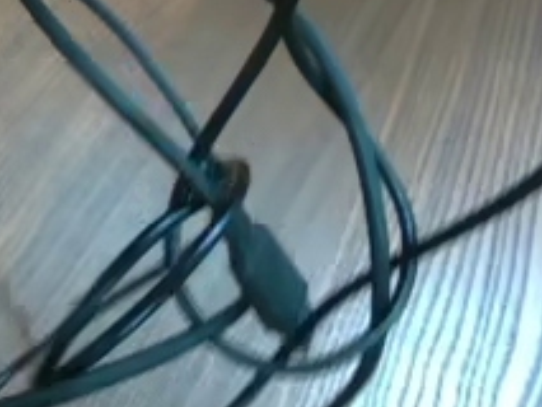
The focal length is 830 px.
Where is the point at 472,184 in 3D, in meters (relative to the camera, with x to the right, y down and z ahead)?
(0.108, -0.011, 0.466)

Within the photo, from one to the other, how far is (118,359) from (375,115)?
0.21m

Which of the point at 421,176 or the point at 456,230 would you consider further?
the point at 421,176

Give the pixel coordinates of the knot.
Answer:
(225, 194)

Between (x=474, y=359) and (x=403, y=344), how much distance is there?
42 mm

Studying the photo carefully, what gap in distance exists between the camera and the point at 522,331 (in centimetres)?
43.1

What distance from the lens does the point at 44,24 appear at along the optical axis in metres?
0.34

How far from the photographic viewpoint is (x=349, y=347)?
1.180 feet

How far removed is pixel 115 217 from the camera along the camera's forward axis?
332mm

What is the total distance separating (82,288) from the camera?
12.17 inches

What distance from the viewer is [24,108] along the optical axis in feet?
1.09

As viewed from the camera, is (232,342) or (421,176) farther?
(421,176)

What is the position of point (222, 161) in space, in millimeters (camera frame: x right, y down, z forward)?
(-23, -19, 373)

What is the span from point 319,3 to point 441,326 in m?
0.19

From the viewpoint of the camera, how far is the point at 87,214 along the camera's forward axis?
1.068ft

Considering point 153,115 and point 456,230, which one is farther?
point 456,230

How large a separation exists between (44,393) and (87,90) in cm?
13.8

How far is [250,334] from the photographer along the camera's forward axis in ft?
1.12
